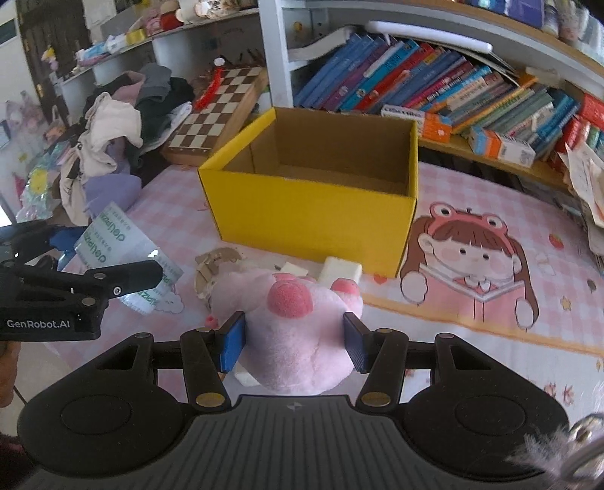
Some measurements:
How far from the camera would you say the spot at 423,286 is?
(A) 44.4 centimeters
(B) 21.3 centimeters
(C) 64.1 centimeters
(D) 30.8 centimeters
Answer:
(D)
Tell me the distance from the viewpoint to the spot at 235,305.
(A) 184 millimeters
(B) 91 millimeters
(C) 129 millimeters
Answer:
(C)
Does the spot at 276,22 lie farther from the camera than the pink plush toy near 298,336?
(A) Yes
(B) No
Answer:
(A)
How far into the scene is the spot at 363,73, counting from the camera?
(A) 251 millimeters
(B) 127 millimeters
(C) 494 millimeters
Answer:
(C)
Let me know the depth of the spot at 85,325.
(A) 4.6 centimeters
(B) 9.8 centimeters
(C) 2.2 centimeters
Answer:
(B)
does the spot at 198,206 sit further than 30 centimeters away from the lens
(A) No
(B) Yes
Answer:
(B)
